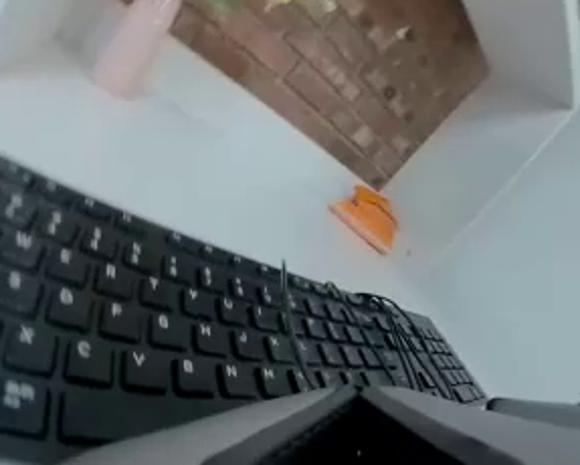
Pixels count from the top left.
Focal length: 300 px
Query: How much is the distance from the surface at (x=298, y=158) to the surface at (x=285, y=136), in centimeters? Round it. Digits only.
Result: 6
Query: So how far away from us is the surface at (x=263, y=37) in this picture, in centimeters? Round it. Digits only.
Result: 52
Query: Distance of the surface at (x=211, y=35) relative to the surface at (x=554, y=11), in centimeters? Round it. Digits only.
Result: 57
